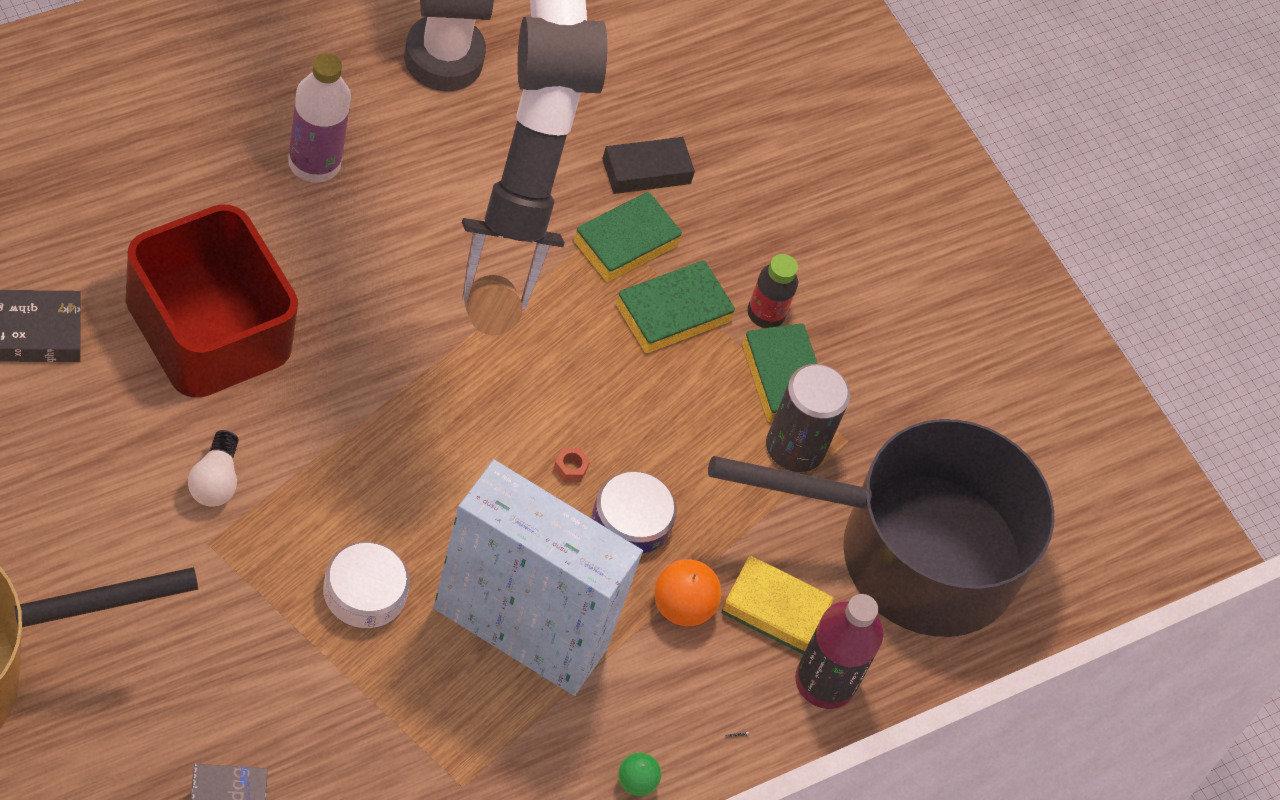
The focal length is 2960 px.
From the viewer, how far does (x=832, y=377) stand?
3.086 m

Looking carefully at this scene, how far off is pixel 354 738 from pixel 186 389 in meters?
0.424

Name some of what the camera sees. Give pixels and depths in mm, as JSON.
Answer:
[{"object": "bottle", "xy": [320, 121], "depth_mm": 3156}, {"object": "sponge", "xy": [627, 236], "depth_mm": 3252}]

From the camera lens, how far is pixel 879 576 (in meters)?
3.045

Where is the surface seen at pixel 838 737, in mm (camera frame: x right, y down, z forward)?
(202, 343, 3006)

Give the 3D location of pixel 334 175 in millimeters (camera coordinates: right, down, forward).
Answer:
(-337, -248, 3258)

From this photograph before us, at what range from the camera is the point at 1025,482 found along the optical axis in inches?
122.32

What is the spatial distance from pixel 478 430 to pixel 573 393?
0.116 m

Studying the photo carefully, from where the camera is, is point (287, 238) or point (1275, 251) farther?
point (1275, 251)

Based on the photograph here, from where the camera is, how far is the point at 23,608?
110.18 inches

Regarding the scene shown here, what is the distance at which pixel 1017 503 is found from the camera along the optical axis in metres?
3.136

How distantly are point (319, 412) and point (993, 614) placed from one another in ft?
2.413

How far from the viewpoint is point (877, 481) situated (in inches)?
123.86

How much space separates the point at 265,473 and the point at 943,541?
72.0cm

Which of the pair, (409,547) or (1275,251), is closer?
(409,547)

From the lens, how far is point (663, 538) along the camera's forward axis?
306.7 centimetres

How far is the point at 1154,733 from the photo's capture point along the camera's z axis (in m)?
3.177

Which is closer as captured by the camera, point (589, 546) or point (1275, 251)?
point (589, 546)
